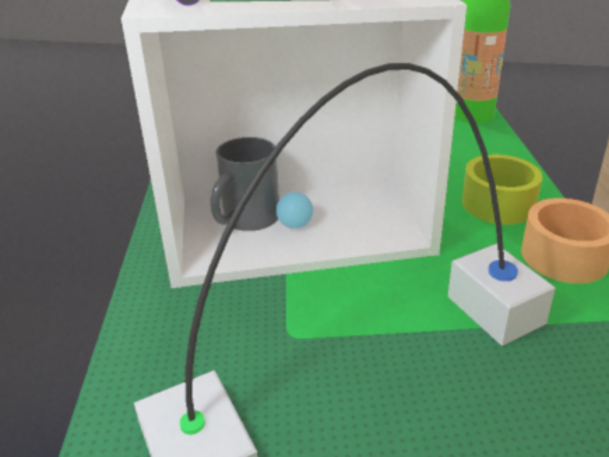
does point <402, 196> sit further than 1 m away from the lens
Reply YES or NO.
NO
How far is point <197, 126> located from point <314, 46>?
0.166 m
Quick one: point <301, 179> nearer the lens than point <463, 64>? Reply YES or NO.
YES
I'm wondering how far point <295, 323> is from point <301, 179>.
0.236 m
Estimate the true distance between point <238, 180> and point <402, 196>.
0.216 m
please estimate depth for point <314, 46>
0.672 m
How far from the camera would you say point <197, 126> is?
0.706 m
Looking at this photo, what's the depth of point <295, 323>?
0.588 m
